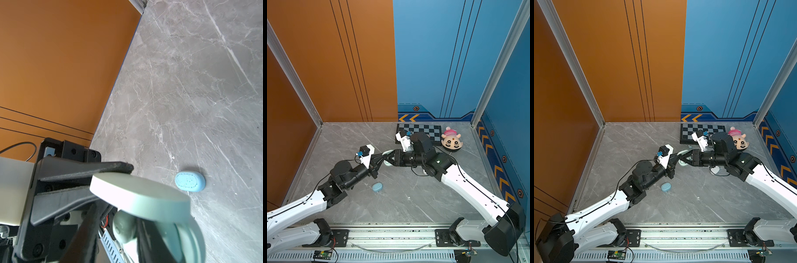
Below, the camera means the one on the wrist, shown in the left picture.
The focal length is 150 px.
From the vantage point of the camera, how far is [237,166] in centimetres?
30.2

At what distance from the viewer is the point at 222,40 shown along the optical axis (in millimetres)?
376

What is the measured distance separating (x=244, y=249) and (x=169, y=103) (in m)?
0.321

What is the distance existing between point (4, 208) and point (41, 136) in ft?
1.884

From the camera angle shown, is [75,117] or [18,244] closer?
[18,244]

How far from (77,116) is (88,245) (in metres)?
0.659

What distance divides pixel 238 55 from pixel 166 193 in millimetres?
395

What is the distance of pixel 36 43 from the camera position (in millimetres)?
488

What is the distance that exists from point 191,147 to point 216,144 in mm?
53

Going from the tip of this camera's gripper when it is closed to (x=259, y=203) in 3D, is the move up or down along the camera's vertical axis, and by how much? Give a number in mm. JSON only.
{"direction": "down", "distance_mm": 65}

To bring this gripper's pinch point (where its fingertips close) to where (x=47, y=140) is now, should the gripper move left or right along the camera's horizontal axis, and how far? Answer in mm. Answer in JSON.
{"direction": "left", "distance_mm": 79}

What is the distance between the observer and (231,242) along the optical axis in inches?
11.18

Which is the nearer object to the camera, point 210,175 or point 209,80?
point 210,175

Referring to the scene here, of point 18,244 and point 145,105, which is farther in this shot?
point 145,105

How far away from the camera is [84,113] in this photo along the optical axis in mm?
686

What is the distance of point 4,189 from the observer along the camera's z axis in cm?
11.2

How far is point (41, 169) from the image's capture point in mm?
121

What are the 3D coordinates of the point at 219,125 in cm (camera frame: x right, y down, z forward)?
(18.7, -1.3, 33.8)

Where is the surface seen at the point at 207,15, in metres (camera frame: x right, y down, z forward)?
(0.207, -0.298, 0.419)

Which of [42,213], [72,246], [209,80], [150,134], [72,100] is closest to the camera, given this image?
[72,246]

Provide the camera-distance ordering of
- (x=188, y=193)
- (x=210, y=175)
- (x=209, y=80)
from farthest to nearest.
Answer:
(x=209, y=80) → (x=188, y=193) → (x=210, y=175)

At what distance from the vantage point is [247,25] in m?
0.347

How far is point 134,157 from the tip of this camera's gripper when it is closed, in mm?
390

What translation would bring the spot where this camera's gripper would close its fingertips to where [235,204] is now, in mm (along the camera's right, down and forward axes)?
(198, 75, 196)

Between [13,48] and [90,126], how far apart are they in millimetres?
409

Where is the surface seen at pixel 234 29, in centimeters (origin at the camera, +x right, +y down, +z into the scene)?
(23.7, -22.3, 36.3)

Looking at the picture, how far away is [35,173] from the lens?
126 millimetres
